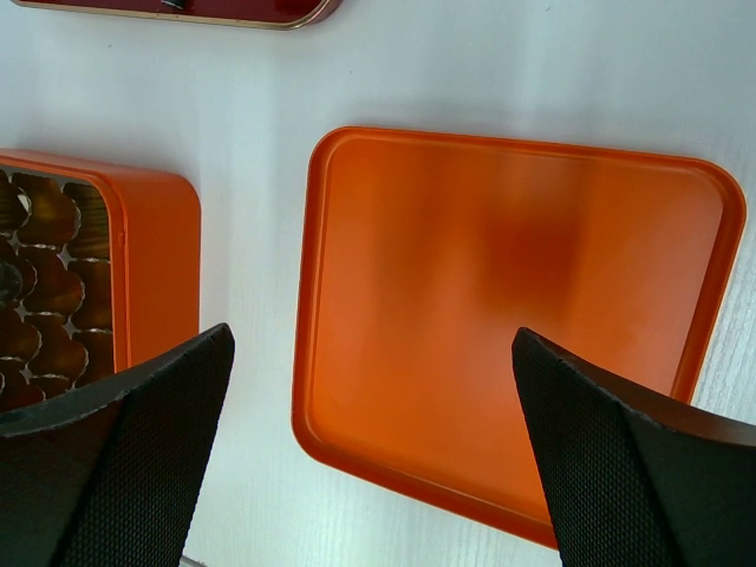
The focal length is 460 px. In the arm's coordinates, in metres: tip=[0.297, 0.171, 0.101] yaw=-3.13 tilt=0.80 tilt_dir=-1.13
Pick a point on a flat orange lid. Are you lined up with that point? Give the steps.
Flat orange lid: at (508, 306)
Where the gripper would land if it went straight down: (443, 293)
Offset right in the image ≈ 0.031 m
Offset up in the image ≈ -0.004 m
Image right, in the arm's axes = (cos(yaw), sin(yaw)) = (cos(-3.13), sin(-3.13)) = (-1.000, -0.012)
Image up, in the arm's axes = (-sin(yaw), cos(yaw)) = (0.012, -1.000)
Move = offset right · image right + offset up · image up = 0.031 · (-1.000, -0.012) + (-0.004) · (0.012, -1.000) = (-0.031, 0.004) m
Target = tip + move = (0.297, 0.171) + (-0.031, 0.004) = (0.266, 0.175) m
Distance to move = √((-0.031)² + 0.004²) = 0.031 m
Lined up (within 0.02 m)? 0.031 ≥ 0.02, so no
